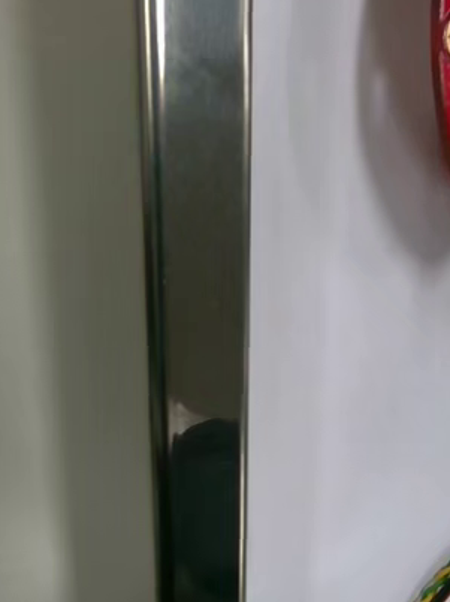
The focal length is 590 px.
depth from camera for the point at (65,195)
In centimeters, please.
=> Approximately 11.6 centimeters
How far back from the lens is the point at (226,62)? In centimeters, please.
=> Approximately 7.1 centimeters
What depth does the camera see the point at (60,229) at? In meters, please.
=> Approximately 0.117 meters
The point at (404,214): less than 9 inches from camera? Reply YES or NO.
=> YES
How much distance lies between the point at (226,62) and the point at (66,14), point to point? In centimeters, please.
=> Approximately 5.5 centimeters
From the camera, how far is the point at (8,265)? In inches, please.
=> Approximately 4.5 inches
